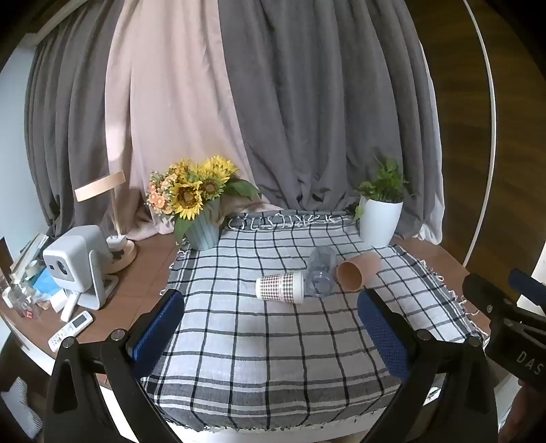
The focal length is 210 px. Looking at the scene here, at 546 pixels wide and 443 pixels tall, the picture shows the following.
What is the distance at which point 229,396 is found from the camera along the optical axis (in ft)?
0.801

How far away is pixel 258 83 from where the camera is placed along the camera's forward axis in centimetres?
51.9

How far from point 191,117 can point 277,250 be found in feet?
1.666

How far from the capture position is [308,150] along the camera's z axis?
65.0cm

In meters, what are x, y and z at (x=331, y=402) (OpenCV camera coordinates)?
(0.092, 0.258, 0.227)

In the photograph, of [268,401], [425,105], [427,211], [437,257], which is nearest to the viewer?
[268,401]

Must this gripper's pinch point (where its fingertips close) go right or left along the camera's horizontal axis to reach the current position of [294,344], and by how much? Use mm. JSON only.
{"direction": "right", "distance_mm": 43}

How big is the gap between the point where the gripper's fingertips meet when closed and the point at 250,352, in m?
0.264

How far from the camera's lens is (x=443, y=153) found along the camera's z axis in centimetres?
51.5

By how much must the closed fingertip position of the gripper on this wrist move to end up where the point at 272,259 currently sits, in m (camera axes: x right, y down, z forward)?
(0.007, 0.043, 0.453)

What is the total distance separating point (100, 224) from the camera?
0.712 metres

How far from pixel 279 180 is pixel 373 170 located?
13.38 inches

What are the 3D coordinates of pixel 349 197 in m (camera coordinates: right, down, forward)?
(0.300, -0.129, 0.749)

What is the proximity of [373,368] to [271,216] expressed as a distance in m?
0.585

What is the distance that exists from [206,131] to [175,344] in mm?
604

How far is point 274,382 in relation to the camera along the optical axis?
0.884ft

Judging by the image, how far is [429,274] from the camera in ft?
1.493

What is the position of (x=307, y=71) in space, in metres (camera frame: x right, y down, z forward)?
(0.121, -0.526, 0.531)

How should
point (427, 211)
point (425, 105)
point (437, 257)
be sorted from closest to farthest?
point (425, 105) → point (437, 257) → point (427, 211)

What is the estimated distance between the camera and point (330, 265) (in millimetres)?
455

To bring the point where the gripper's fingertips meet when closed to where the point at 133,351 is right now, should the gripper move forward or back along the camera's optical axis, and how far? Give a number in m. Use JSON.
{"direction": "back", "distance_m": 0.074}

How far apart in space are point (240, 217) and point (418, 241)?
66.8cm

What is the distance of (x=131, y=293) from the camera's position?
452 millimetres

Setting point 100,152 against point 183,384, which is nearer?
point 183,384

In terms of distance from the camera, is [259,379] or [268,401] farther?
[259,379]

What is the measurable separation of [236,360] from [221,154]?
1.934 feet
